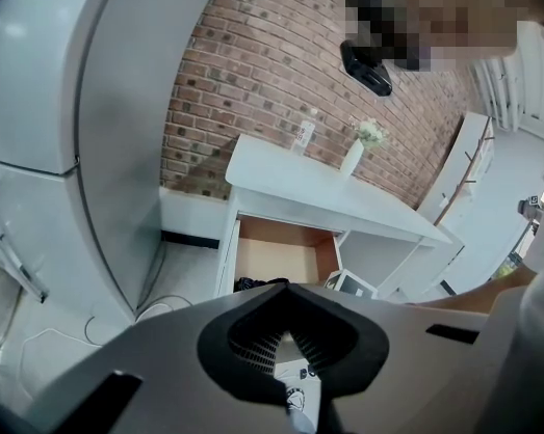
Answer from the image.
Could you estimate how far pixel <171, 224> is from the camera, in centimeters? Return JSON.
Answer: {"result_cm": 84.9}
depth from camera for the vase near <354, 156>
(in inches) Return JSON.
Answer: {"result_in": 27.4}
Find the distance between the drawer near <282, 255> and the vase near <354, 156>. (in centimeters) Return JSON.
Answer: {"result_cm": 61.7}
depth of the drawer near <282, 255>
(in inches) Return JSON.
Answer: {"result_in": 18.0}
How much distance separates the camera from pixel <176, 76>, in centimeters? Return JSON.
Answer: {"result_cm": 47.4}
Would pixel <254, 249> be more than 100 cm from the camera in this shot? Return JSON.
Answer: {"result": false}
